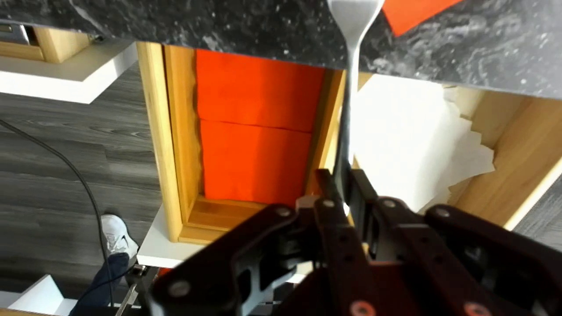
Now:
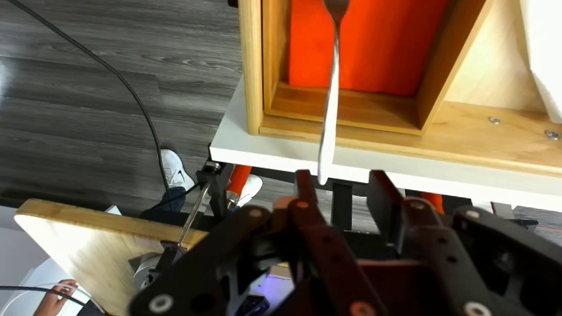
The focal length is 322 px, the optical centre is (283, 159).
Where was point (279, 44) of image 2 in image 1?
[195, 173]
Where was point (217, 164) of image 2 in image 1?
[144, 266]
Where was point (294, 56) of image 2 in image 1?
[208, 180]
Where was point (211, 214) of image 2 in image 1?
[139, 306]
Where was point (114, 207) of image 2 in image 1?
[47, 276]
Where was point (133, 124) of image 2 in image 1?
[76, 190]
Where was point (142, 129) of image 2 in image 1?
[86, 195]
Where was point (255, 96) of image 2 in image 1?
[173, 217]
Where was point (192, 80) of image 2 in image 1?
[140, 150]
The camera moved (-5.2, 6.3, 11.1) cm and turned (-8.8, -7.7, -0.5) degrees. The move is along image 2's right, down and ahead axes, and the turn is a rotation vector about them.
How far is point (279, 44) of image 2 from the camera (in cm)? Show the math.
Same point in image 1: (195, 173)
Lens distortion: small
With the camera's turn undone = (195, 173) rotated by (8.8, 7.7, 0.5) degrees = (240, 123)
Parallax in y = 123 − 44 = 79 px
Pixels from centre = 123 − 159 = -36 px
Depth = (focal length × move down − pixels from centre × move ahead) ÷ parallax = (322 × 6.3 − (-36) × 11.1) ÷ 79 = (2028.6 − (-399.6)) ÷ 79 = 2428.2 ÷ 79 = 30.7 cm
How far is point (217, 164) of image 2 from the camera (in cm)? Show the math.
Same point in image 1: (144, 266)
Lens distortion: small
With the camera's turn undone = (144, 266) rotated by (8.8, 7.7, 0.5) degrees = (196, 209)
Parallax in y = 209 − 164 = 45 px
Pixels from centre = 209 − 159 = 50 px
Depth = (focal length × move down − pixels from centre × move ahead) ÷ parallax = (322 × 6.3 − 50 × 11.1) ÷ 45 = (2028.6 − 555) ÷ 45 = 1473.6 ÷ 45 = 32.7 cm
